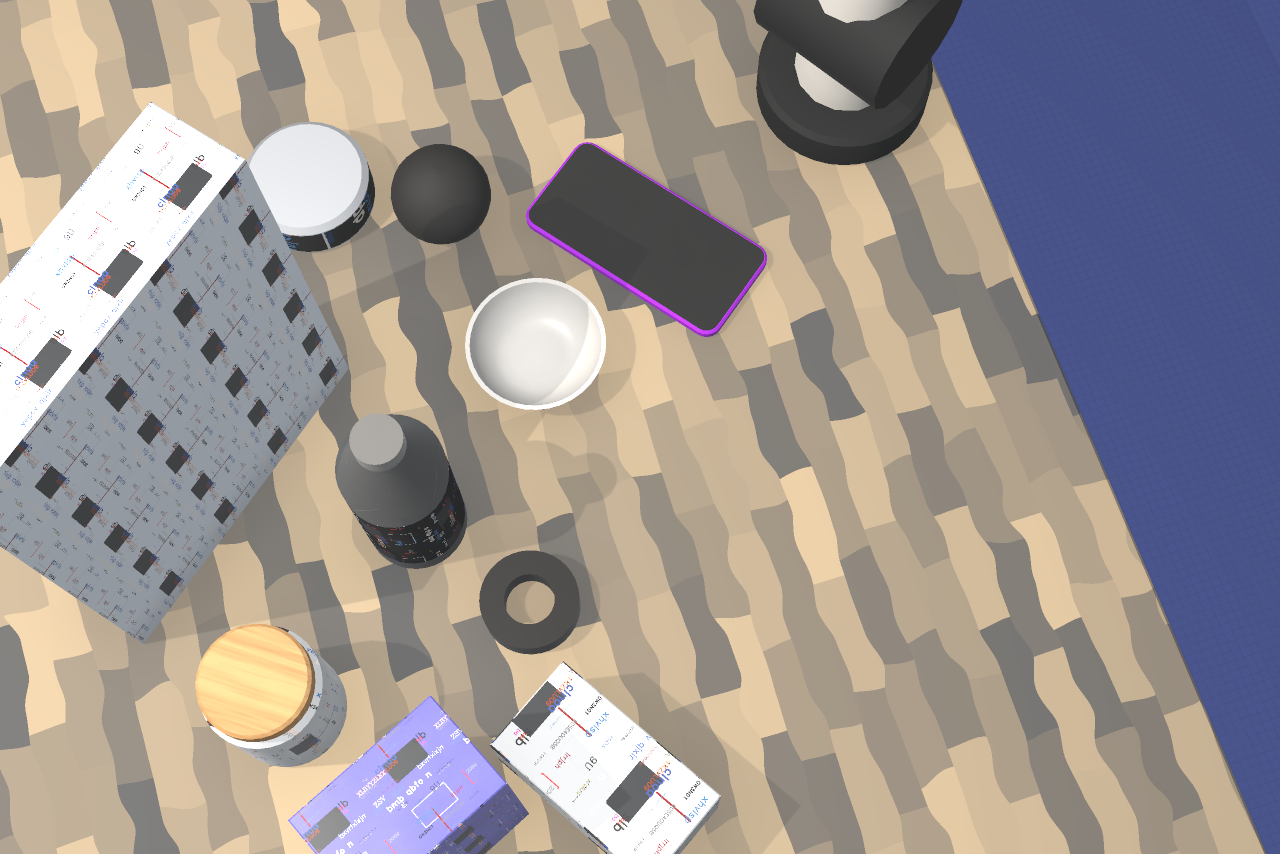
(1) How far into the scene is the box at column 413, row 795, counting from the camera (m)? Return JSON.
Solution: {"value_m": 0.900}
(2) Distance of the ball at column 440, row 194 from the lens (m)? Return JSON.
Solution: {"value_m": 1.117}
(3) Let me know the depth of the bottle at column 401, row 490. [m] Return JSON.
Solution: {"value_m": 0.977}
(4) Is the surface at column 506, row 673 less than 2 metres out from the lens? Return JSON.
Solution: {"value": true}
